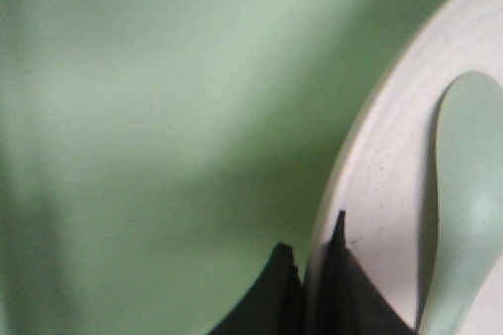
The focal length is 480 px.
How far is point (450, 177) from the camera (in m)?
0.164
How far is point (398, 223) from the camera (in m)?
0.156
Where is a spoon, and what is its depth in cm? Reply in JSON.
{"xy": [480, 137], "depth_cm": 16.7}
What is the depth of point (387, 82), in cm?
12.6
